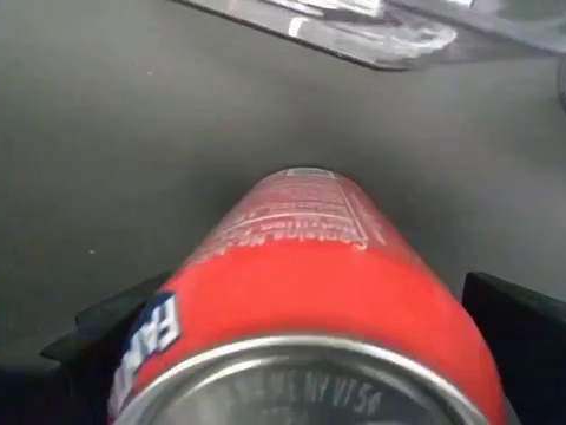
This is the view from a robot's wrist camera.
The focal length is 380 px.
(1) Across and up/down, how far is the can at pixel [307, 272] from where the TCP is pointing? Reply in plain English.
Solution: The sideways and vertical offset from the gripper's axis to the can at pixel [307, 272] is 0.8 cm left and 2.8 cm up.
